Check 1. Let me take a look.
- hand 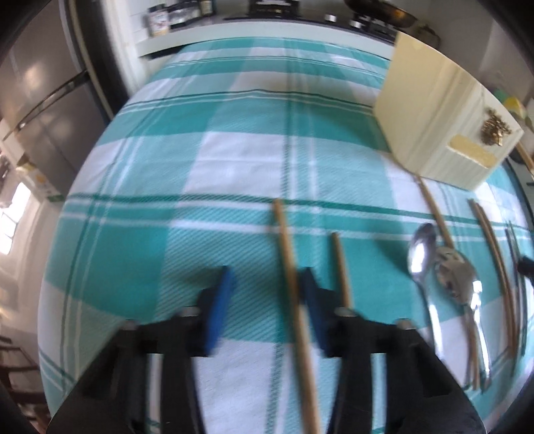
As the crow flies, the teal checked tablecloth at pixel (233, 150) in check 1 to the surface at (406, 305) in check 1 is 18.8 cm.
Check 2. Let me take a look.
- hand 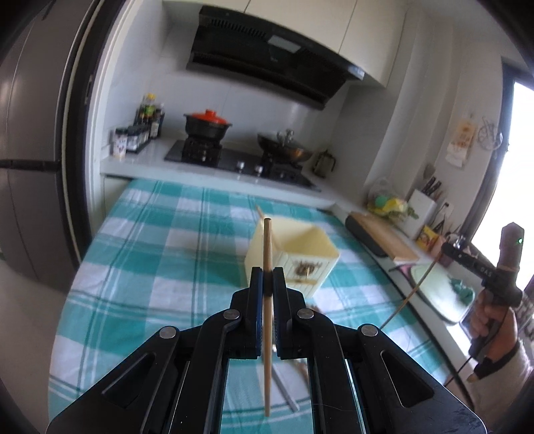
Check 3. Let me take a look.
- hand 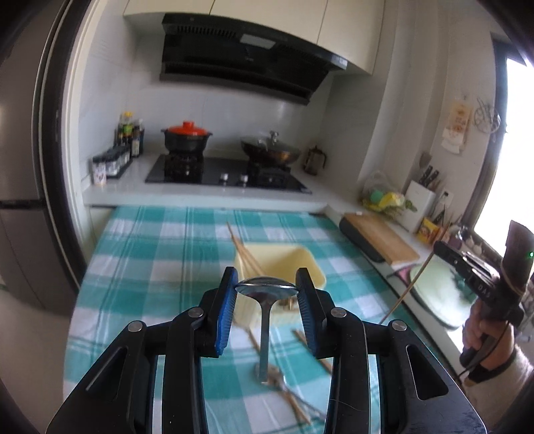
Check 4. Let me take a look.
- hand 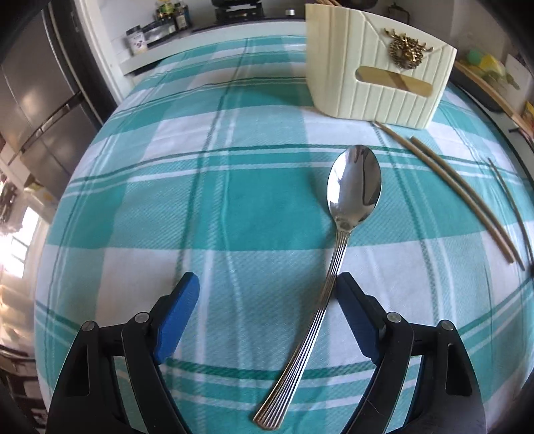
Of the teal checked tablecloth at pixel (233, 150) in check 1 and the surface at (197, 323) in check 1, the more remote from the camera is the teal checked tablecloth at pixel (233, 150) in check 1.
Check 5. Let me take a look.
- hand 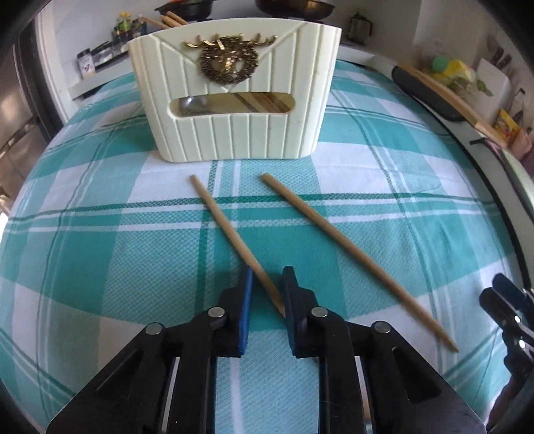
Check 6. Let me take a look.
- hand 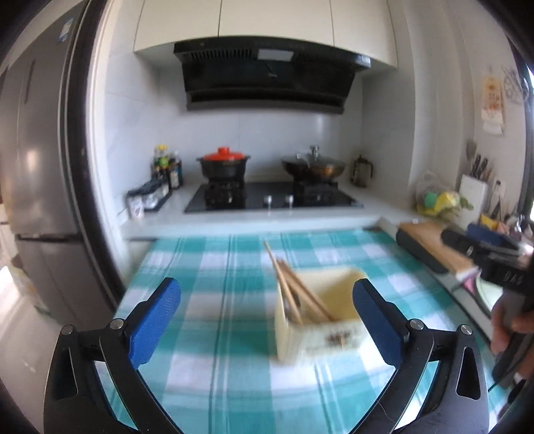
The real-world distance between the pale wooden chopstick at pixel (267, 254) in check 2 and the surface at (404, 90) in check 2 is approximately 126.2 cm.
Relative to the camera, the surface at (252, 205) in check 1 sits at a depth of 14.7 cm.
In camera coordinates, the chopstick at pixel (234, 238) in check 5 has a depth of 13.9 cm.
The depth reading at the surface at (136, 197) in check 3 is 62.4 cm.
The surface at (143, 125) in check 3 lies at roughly 93.7 cm from the camera.
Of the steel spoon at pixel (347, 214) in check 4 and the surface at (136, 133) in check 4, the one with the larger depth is the surface at (136, 133) in check 4.
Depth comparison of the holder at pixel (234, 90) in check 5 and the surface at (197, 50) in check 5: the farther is the holder at pixel (234, 90) in check 5.
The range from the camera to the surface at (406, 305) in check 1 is 11.2 cm.
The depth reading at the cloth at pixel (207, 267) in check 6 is 54.7 cm.
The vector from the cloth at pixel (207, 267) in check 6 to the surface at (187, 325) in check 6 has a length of 20.2 cm.
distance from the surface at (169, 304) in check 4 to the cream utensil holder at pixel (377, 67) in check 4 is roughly 23.9 cm
